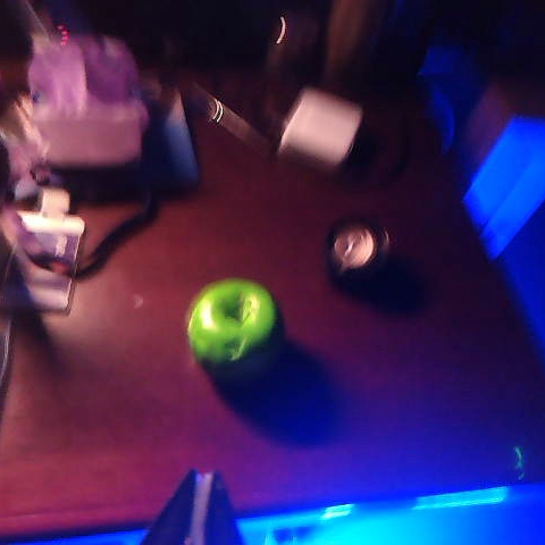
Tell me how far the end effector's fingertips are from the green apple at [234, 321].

0.311 m

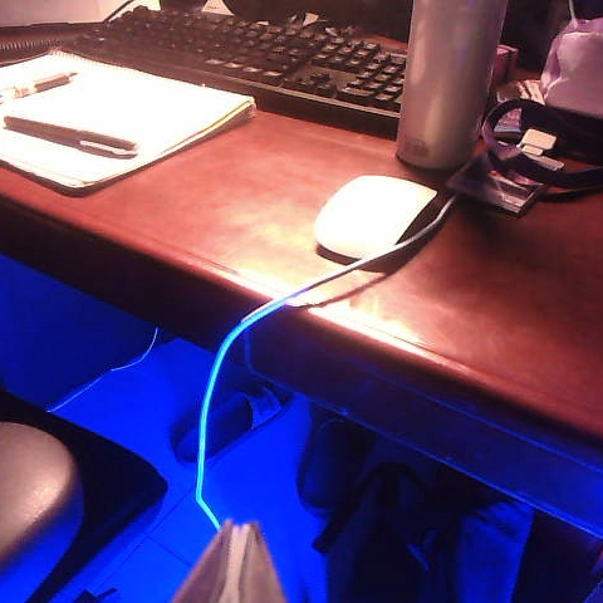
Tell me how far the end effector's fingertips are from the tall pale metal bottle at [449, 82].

0.408 m

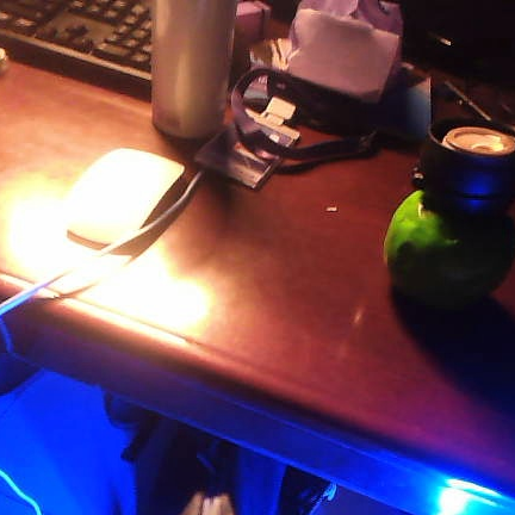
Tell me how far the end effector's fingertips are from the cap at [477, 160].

0.267 m

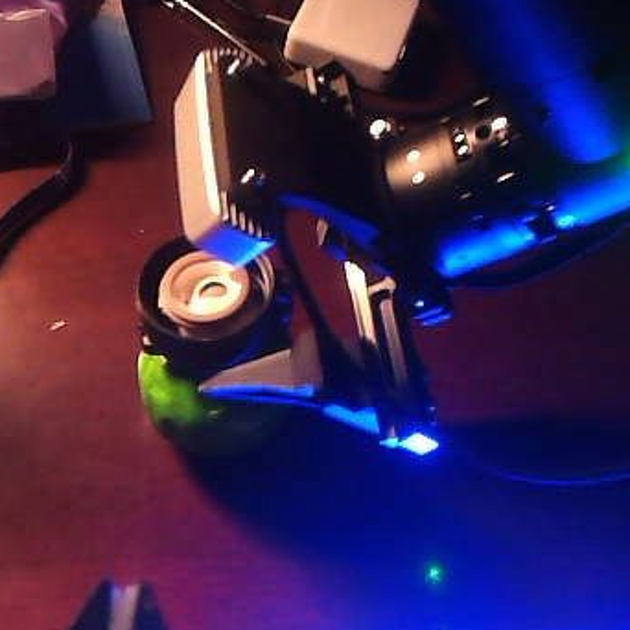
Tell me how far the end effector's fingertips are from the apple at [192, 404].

0.295 m

